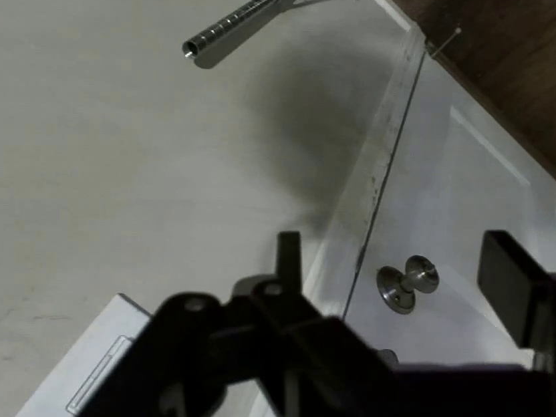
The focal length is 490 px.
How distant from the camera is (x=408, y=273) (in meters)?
0.619

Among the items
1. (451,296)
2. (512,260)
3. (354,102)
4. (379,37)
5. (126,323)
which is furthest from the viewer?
(379,37)

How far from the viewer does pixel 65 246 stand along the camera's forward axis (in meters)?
0.419

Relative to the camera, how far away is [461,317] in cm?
68.3

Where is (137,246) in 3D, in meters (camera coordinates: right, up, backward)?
(-0.128, -0.035, -0.457)

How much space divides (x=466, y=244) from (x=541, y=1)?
95.1 centimetres

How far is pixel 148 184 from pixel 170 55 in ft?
0.734

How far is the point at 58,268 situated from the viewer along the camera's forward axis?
0.405m

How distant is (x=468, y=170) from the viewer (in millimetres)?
1011

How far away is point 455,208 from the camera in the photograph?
0.869m

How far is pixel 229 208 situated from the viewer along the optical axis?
1.800 ft

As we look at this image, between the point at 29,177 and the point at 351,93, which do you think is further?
the point at 351,93

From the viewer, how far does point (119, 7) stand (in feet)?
2.094

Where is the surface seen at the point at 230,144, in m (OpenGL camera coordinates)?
(-0.058, 0.080, -0.612)

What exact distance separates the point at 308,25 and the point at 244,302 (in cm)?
92.3

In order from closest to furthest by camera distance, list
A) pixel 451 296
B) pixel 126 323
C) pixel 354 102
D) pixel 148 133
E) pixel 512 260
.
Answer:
1. pixel 512 260
2. pixel 126 323
3. pixel 148 133
4. pixel 451 296
5. pixel 354 102

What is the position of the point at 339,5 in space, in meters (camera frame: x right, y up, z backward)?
(0.141, 0.464, -1.123)

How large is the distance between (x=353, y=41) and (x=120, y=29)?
573 mm

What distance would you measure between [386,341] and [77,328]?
1.115 feet

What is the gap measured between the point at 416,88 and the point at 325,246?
2.166 feet

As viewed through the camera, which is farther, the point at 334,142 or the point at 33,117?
the point at 334,142

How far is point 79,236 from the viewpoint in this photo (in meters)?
0.431

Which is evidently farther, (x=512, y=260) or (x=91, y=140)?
(x=91, y=140)
